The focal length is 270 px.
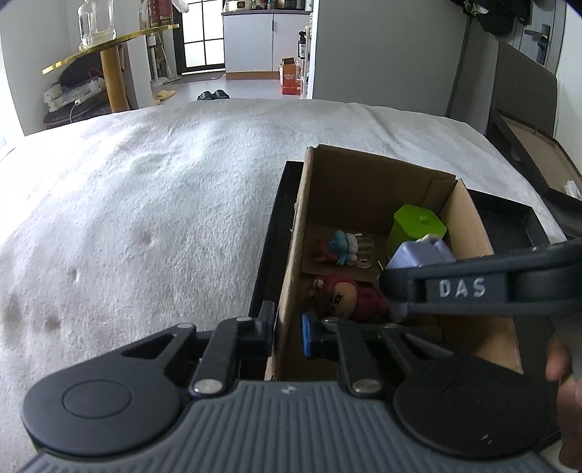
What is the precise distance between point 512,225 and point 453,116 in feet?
4.733

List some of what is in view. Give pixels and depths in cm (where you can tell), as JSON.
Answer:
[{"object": "brown cardboard box", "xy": [291, 276]}, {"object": "black tray", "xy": [271, 233], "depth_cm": 26.3}, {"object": "dark open case", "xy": [535, 153]}, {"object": "white bed cover", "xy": [145, 203], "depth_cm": 31.5}, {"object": "glass jar", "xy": [95, 22]}]

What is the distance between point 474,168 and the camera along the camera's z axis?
42.9 cm

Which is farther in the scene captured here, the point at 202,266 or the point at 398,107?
the point at 398,107

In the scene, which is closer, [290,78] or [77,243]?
[77,243]

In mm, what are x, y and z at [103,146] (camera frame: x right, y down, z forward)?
(-395, -206, 458)

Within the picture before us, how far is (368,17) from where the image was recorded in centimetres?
100.1

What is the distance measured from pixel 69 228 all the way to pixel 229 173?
248 mm

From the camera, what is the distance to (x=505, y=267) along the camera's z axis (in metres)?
0.082

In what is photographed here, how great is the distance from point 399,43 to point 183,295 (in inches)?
62.76

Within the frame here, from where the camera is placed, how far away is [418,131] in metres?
0.517

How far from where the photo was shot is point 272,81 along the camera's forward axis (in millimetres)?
2185

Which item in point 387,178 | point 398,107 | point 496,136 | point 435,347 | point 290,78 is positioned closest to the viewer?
point 435,347

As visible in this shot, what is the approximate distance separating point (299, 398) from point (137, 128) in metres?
0.646

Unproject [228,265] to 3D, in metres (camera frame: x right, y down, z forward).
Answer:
(-0.055, 0.022, 0.251)

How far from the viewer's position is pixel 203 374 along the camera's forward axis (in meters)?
0.064

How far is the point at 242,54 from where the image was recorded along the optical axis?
6.822 ft

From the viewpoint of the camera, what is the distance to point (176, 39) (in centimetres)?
219.3
